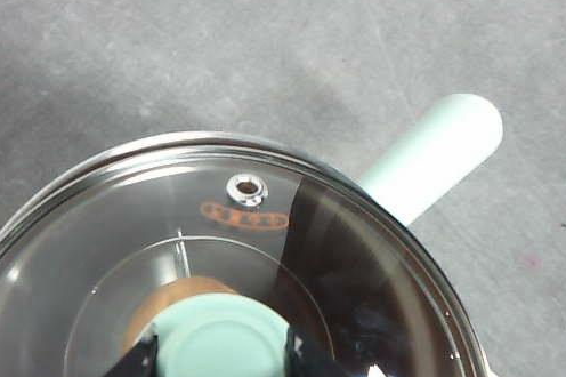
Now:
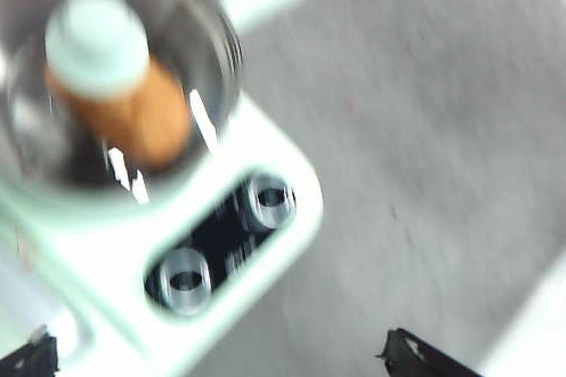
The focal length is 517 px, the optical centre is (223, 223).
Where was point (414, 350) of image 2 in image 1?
on the gripper
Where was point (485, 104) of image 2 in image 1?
out of view
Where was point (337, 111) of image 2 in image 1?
[517, 277]
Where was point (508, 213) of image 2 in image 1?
out of view
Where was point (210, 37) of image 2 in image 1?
[400, 291]
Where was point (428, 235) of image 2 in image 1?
out of view
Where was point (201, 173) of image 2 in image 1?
out of view
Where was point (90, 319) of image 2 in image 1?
out of view
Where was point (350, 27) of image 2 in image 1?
[516, 154]
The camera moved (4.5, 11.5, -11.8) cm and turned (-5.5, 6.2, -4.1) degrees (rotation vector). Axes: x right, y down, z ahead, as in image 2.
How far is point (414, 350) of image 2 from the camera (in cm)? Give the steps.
Match in image 1: it moves with the camera, so can't triangulate
Depth ≈ 10.6 cm
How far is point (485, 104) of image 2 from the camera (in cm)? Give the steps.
Match in image 1: out of view, so can't triangulate
Depth ≈ 50.4 cm
